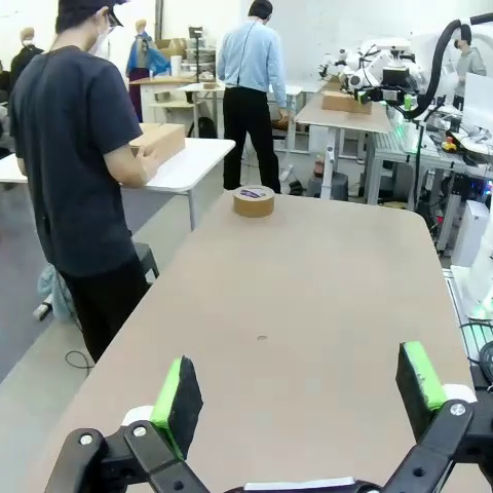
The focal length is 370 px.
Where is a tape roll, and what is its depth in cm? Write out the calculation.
Position in the image: (254, 199)
Edge pixels: (233, 201), (273, 201)
Span in the image = 273 - 233 = 40 px
Physical span ~ 10.5 cm
Depth = focal length * physical span / span in the image = 370 * 10.5 / 40 = 97.1 cm
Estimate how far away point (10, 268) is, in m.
2.20
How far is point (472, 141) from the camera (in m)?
2.13
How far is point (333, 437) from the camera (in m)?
0.45
